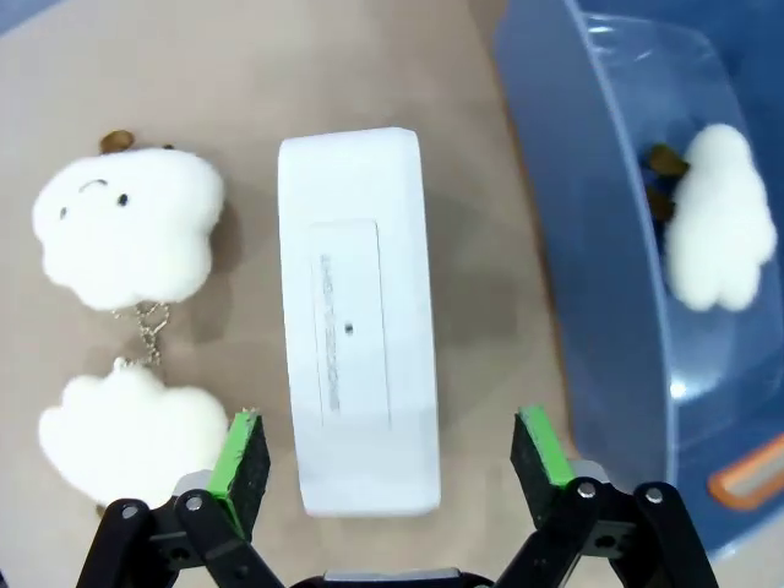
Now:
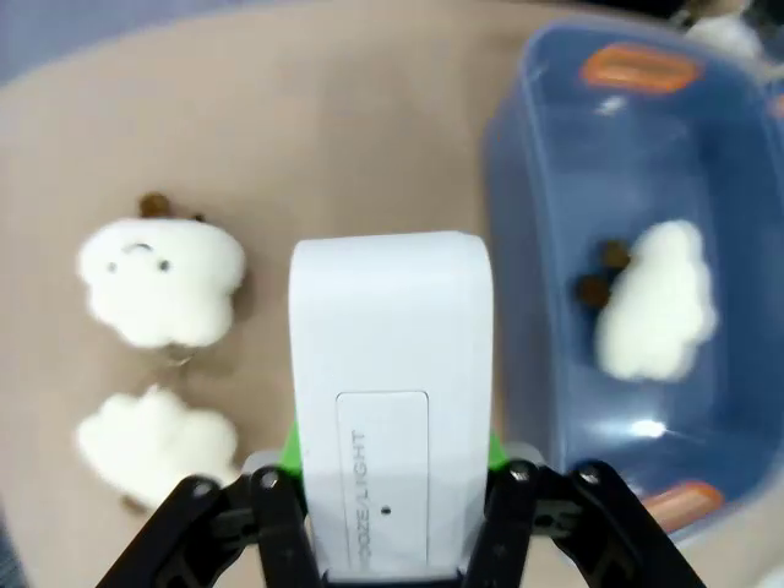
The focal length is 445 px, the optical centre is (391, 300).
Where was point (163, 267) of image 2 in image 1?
[121, 203]
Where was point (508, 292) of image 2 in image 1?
[556, 205]
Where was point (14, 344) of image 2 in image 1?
out of view
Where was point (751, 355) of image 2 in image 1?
out of view
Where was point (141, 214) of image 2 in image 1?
[101, 153]
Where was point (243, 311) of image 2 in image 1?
[227, 258]
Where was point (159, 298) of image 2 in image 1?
[119, 243]
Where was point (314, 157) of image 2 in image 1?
[304, 71]
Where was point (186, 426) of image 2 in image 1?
[163, 409]
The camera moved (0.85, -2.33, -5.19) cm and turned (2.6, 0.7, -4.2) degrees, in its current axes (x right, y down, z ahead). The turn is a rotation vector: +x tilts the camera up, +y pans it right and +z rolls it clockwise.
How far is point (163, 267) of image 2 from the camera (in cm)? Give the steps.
Match in image 1: (121, 203)
Lens distortion: too large to triangulate
Depth ~ 20.8 cm
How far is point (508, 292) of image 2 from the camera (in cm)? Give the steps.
Match in image 1: (556, 205)
Lens distortion: too large to triangulate
Depth ~ 23.8 cm
